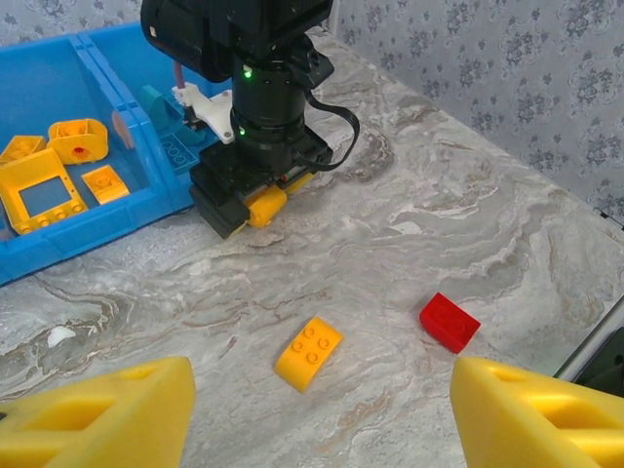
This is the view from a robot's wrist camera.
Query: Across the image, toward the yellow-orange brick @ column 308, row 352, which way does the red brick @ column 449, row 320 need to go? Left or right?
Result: left
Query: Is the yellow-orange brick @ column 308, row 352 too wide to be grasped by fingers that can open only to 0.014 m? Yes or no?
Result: yes
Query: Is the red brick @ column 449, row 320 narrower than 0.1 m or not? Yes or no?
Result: yes
